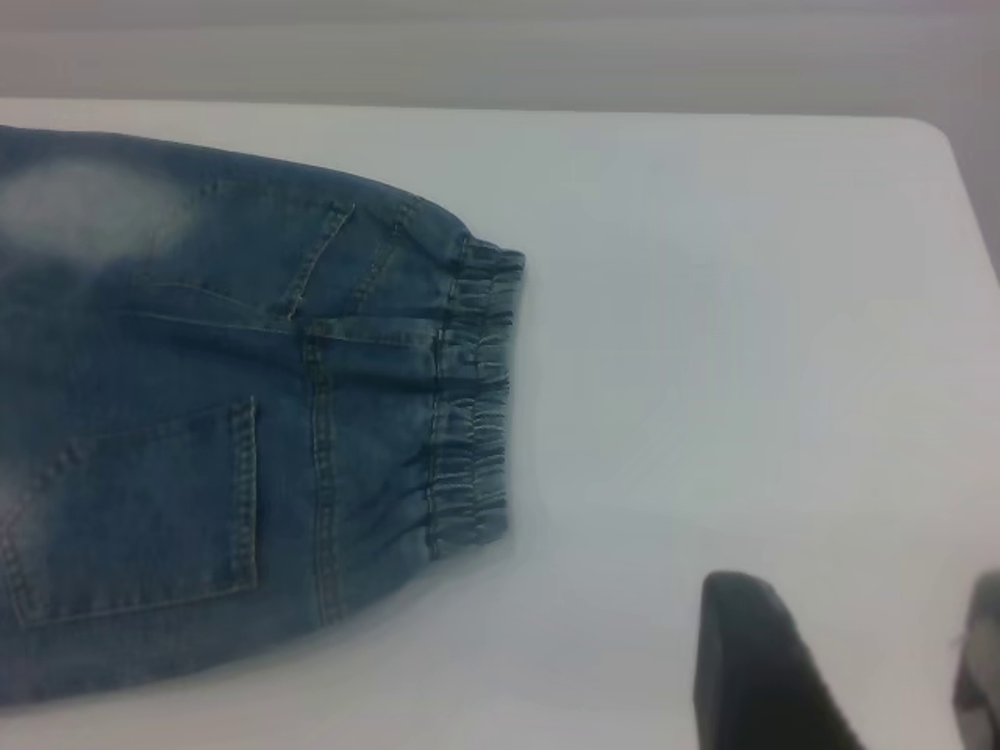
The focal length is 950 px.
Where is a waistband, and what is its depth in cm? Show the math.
Pixel: (467, 400)
Opposite edges: (436, 397), (504, 401)
Apparent size = sqrt((504 - 436)**2 + (401 - 397)**2) = 68 px
Actual size ~ 3.9 cm
Distance from the camera = focal length * actual size / apparent size = 950 * 3.9 / 68 = 54.5 cm
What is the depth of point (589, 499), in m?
0.497
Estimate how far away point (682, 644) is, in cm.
44.5
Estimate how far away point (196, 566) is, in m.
0.479
